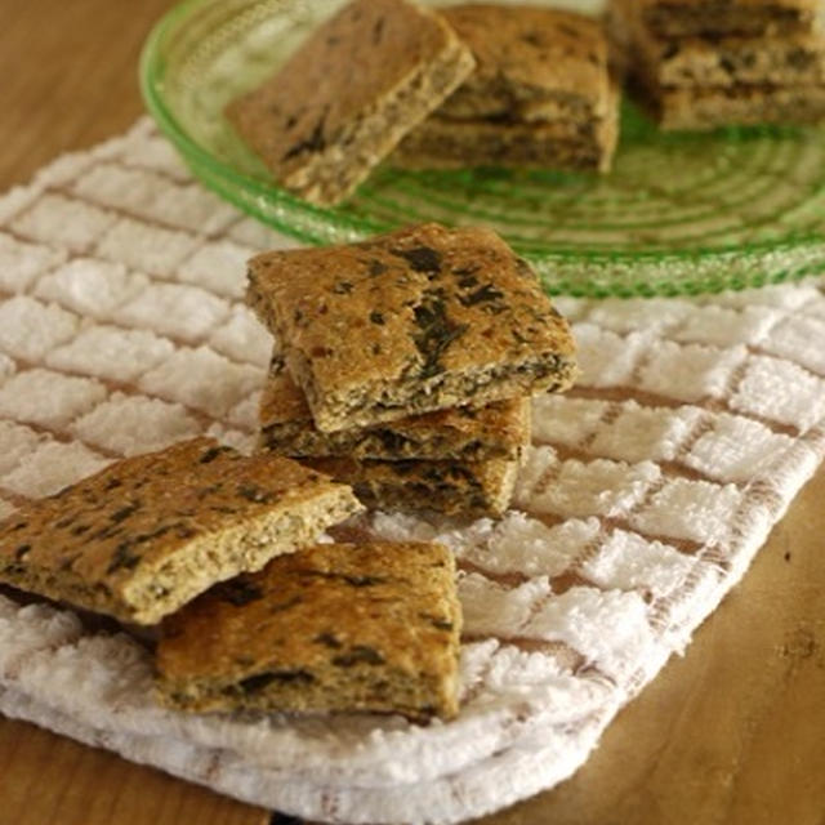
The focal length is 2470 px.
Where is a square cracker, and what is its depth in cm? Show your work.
Location: (410, 325)
Endpoints: (258, 315), (570, 333)
Size in pixels = sqrt((570 - 258)**2 + (333 - 315)**2) = 313 px
True size ~ 5.6 cm
Depth = focal length * true size / size in pixels = 2470 * 5.6 / 313 = 44.2 cm
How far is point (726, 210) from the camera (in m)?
0.541
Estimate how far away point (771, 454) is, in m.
0.461
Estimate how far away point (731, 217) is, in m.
0.538
